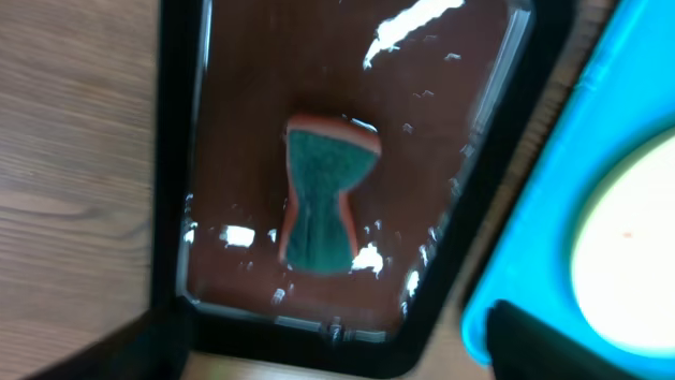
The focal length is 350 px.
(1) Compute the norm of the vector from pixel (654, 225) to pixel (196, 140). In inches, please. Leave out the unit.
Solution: 12.2
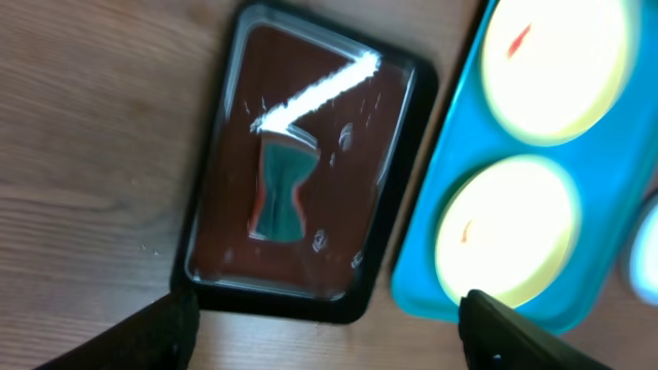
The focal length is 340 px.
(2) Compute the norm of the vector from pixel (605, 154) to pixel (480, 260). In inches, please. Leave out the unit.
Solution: 8.3
